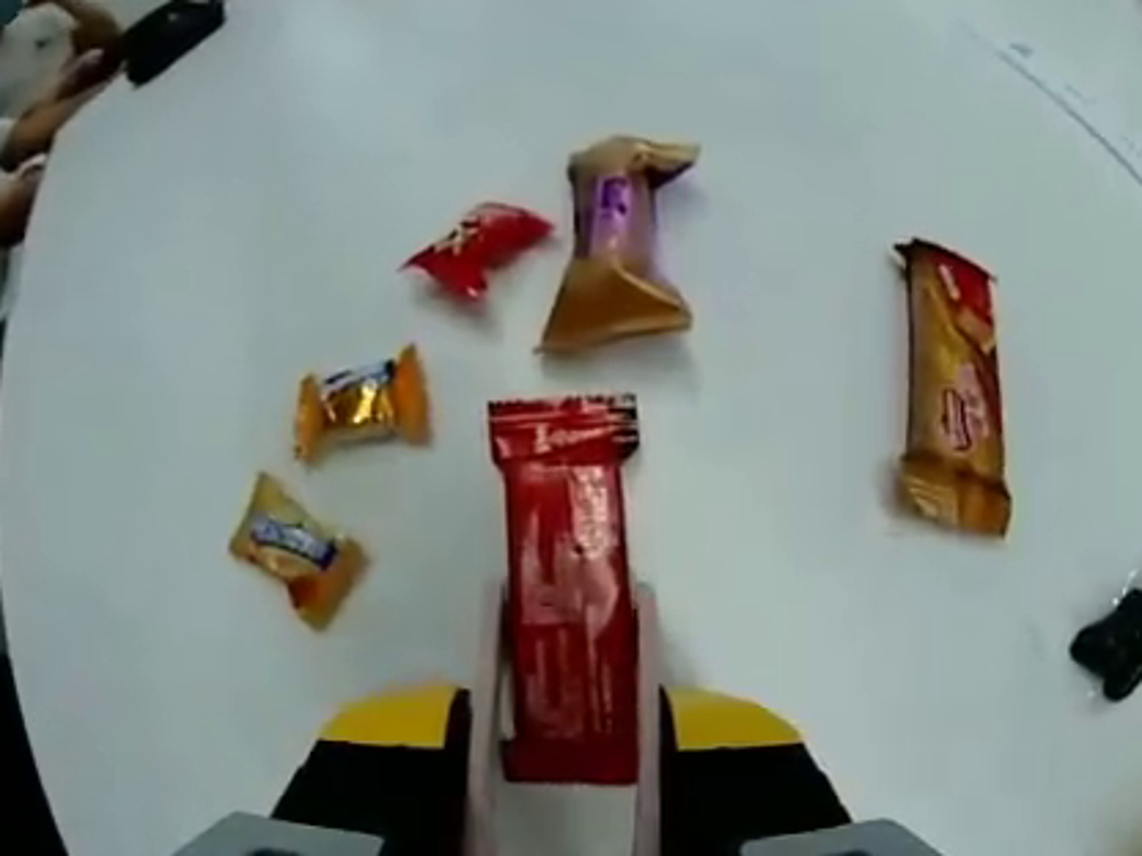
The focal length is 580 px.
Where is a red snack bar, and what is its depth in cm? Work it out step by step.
Pixel: (561, 448)
Endpoints: (509, 589), (630, 589)
Apparent size = 630 - 509 = 121 px
Physical size ≈ 2.6 cm
Depth = focal length × physical size / apparent size = 580 × 2.6 / 121 = 12.5 cm
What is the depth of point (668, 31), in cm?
22.1
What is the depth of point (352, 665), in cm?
13.7
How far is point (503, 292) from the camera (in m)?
0.174
